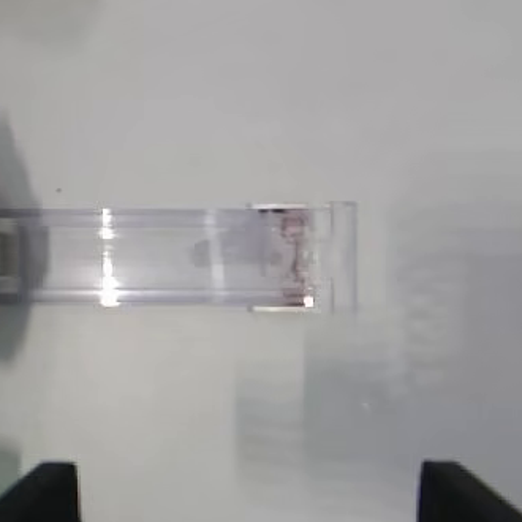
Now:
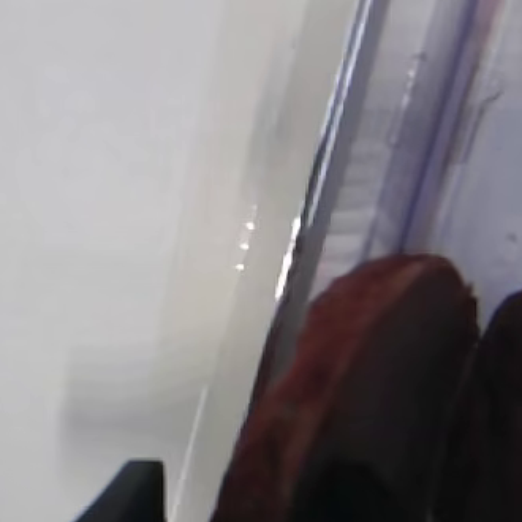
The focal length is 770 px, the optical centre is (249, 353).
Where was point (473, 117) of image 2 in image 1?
out of view
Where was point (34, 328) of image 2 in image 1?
out of view
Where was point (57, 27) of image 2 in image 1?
out of view
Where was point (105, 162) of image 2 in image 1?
out of view
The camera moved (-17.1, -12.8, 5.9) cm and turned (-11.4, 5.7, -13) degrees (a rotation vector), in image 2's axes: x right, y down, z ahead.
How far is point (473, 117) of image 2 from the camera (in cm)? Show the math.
Match in image 1: out of view, so can't triangulate
Depth ≈ 17.7 cm
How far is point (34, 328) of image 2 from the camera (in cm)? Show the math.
Match in image 1: out of view, so can't triangulate
Depth ≈ 18.4 cm
